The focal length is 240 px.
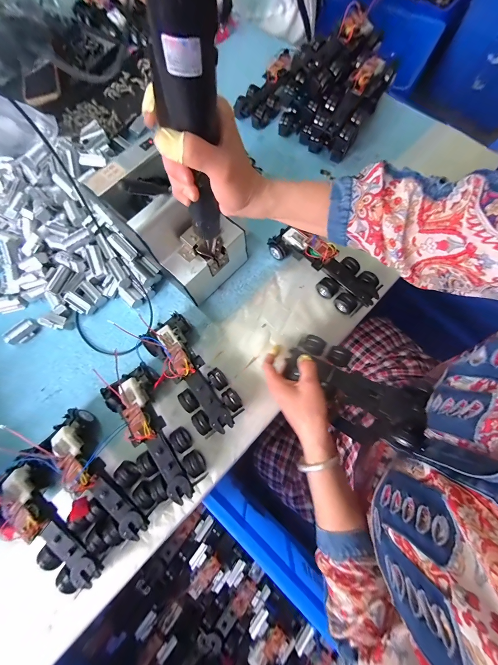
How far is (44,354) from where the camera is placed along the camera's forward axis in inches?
16.57

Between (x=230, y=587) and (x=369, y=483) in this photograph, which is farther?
(x=230, y=587)

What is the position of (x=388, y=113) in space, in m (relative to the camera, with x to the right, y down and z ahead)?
(0.294, -0.461, 0.515)

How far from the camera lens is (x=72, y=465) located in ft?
1.04

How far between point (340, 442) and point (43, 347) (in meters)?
0.55

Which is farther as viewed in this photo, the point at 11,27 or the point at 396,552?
the point at 11,27

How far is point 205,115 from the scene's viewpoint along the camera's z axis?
183 millimetres

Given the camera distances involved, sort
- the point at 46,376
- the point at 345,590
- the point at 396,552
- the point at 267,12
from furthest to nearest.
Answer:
the point at 267,12 → the point at 46,376 → the point at 345,590 → the point at 396,552

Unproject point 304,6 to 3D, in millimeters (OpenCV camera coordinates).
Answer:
(154, -909, 683)

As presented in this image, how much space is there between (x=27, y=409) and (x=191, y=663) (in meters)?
0.57

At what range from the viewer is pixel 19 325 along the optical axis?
1.344 ft

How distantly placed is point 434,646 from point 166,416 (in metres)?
0.34

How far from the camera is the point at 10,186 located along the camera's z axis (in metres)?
0.44

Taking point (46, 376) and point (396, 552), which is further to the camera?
point (46, 376)

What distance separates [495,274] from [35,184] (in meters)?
0.70

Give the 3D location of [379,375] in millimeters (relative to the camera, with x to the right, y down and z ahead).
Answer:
(258, 86, 485)

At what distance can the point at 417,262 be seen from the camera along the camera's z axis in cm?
28.9

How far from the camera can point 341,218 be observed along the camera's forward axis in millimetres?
269

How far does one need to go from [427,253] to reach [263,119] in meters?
0.45

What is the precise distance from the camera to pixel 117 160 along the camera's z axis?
33.3 centimetres

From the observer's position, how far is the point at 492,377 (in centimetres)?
21.9

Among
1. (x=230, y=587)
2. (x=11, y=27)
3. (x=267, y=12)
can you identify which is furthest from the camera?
(x=267, y=12)

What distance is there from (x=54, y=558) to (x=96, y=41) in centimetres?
104.2
